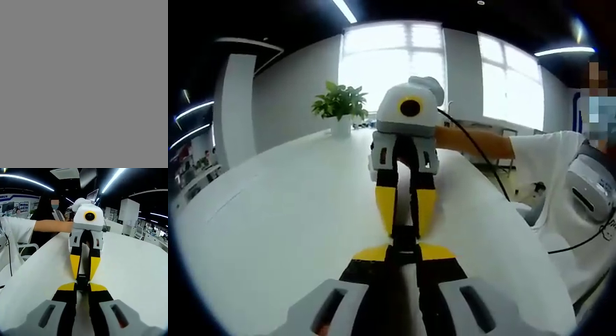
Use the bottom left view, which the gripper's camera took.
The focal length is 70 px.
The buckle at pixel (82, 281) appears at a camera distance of 0.134 m.
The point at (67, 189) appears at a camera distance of 3.540 m.
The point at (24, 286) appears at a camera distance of 0.095 m.
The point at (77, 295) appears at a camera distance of 0.108 m.
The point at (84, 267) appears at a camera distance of 0.174 m.
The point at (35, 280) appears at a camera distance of 0.115 m.
